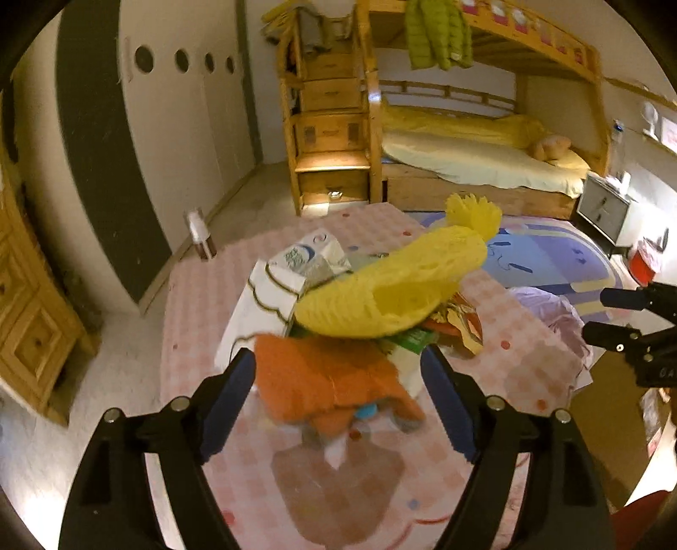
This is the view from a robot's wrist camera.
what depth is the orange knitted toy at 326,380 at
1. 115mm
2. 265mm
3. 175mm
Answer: 3
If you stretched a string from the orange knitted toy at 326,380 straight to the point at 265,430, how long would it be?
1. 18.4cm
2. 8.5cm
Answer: 2
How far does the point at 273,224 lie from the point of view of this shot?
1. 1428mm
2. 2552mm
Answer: 1
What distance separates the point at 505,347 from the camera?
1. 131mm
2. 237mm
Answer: 2
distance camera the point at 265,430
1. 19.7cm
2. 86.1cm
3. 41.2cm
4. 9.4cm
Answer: 1
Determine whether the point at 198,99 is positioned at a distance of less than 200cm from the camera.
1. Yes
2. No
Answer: 1
